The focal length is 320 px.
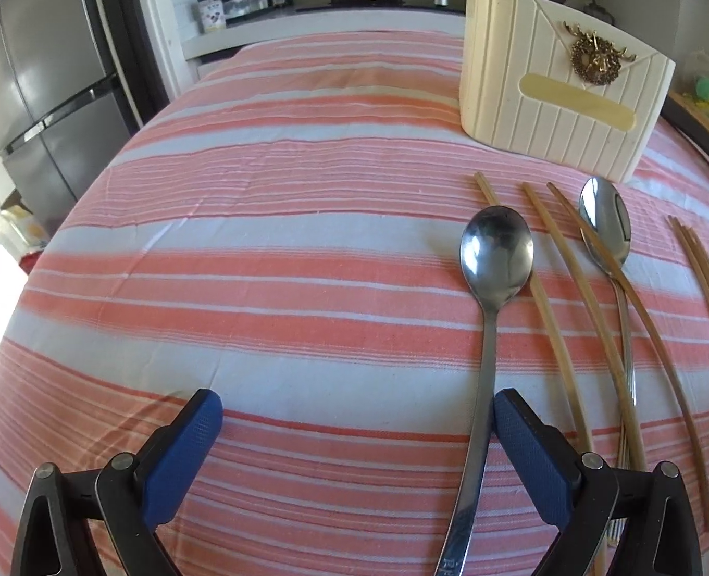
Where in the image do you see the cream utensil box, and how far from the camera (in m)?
[560,97], 0.157 m

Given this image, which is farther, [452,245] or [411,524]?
[452,245]

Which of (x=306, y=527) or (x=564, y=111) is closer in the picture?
(x=306, y=527)

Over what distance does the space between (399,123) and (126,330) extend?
22.9cm

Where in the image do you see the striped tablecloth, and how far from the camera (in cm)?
[253,279], 14.4 cm

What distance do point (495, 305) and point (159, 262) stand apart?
0.17 m

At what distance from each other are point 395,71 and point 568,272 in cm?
30.3

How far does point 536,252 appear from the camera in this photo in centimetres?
14.7

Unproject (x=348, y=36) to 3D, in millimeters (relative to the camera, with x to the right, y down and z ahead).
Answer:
(-12, -472, 466)

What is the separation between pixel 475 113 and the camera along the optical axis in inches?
7.85

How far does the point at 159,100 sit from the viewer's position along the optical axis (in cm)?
54.2

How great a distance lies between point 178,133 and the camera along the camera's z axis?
0.25 meters

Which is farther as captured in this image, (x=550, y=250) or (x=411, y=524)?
(x=550, y=250)

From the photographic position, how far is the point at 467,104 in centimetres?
20.5

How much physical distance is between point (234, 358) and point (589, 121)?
0.868 feet

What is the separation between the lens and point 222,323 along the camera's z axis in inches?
5.16

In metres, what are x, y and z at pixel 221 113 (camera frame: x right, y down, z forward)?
(-0.132, -0.174, 0.266)

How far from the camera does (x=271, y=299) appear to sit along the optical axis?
13.7cm

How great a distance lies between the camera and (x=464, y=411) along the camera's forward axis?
10.5cm
